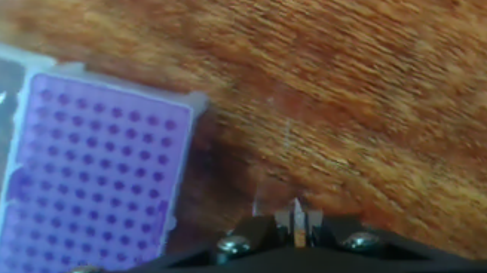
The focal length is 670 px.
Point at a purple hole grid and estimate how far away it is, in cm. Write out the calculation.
Position in the image: (103, 137)
Opposite edges: (8, 183), (169, 221)
Size in the image = sqrt((169 - 8)**2 + (221 - 183)**2) = 165 px
Actual size ~ 8.2 cm
Depth = focal length * actual size / size in the image = 670 * 8.2 / 165 = 33.3 cm
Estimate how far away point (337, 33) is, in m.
0.368
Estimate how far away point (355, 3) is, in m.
0.366
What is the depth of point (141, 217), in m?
0.335
